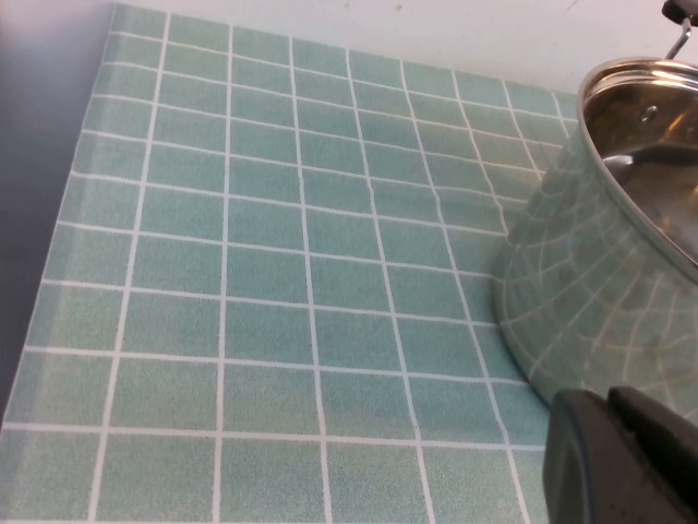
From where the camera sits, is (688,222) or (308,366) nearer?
(308,366)

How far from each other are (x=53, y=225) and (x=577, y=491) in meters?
0.354

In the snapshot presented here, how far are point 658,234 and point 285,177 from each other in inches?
9.97

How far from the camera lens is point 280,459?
0.319m

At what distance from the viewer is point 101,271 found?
1.204ft

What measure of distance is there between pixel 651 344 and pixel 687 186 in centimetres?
19.5

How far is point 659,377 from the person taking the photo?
323mm

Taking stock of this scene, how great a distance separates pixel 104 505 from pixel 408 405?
15.9cm

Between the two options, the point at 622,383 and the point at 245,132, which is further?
the point at 245,132

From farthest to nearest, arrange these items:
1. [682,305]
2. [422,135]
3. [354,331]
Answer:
[422,135], [354,331], [682,305]

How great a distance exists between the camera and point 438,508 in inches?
12.74

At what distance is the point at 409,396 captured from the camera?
1.191ft

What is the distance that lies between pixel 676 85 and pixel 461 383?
0.758ft

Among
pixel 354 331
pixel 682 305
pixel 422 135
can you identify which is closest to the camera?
pixel 682 305

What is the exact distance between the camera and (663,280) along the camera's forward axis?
0.972 feet

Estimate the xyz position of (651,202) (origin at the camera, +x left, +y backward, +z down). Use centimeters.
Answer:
(-21.6, -46.9, -4.8)

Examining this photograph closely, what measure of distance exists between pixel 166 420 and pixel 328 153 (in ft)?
0.822

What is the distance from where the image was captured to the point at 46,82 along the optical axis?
0.608 metres

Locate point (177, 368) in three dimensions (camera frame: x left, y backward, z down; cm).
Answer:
(8.6, -33.7, 5.0)

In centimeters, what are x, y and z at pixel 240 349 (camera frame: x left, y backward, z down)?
(5.7, -35.5, 4.3)

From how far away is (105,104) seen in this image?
467 millimetres

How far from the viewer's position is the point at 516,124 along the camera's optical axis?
59.5 centimetres

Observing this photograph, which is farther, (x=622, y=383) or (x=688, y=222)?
(x=688, y=222)
